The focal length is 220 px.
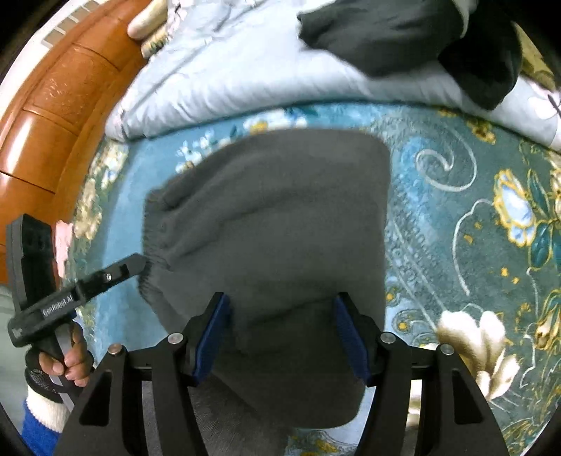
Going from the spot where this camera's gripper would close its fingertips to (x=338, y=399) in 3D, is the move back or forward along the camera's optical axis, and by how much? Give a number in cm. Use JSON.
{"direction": "back", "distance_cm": 3.0}

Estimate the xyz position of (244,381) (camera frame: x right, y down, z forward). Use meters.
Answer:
(-0.022, 0.084, 0.111)

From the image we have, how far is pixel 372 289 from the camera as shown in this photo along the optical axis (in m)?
0.120

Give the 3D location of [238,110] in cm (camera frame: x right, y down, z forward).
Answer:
(-6.2, -19.3, 27.0)

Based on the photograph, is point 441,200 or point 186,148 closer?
point 441,200

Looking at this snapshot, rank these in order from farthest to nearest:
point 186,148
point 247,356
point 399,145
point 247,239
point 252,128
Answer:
point 186,148 → point 252,128 → point 399,145 → point 247,239 → point 247,356

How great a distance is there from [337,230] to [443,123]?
204mm

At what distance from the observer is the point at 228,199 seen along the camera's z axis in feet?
0.484

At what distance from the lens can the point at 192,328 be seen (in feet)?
0.272

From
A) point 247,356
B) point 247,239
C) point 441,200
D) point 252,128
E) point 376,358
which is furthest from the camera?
point 252,128

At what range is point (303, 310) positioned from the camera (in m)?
0.120

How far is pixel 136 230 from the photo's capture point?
32.9cm

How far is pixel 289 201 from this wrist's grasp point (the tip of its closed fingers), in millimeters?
63

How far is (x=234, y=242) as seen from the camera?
0.464 ft

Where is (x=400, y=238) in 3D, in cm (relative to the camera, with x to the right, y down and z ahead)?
(10.6, -0.4, 17.2)

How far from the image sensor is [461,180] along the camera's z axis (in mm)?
154

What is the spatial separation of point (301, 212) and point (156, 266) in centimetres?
13.3

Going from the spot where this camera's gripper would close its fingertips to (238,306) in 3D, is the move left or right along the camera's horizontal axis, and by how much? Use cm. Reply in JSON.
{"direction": "left", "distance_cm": 2.7}

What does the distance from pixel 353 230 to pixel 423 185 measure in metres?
0.113

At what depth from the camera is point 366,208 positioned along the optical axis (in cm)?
12.9

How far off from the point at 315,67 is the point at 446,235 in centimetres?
23.6

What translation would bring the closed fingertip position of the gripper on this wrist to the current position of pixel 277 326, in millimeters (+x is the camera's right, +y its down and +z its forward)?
(-3, 12, -9)

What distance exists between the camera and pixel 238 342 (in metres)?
0.120

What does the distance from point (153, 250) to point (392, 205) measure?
222mm

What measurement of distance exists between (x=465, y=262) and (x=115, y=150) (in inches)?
32.04

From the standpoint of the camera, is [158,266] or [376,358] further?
[158,266]

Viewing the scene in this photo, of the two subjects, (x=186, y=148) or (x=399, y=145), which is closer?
(x=399, y=145)
